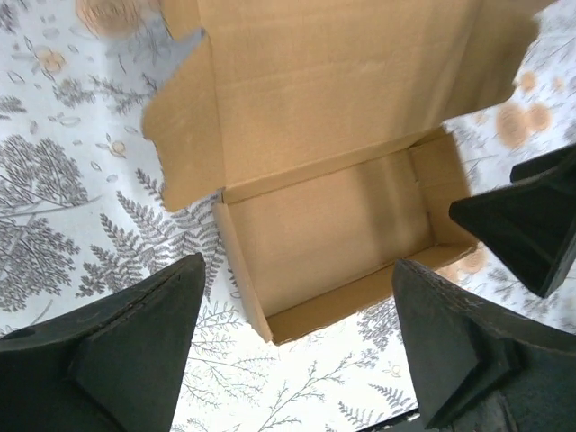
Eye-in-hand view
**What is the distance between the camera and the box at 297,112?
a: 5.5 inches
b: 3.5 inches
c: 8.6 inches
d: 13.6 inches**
c

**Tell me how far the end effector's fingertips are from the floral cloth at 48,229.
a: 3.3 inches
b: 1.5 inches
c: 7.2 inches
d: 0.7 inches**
c

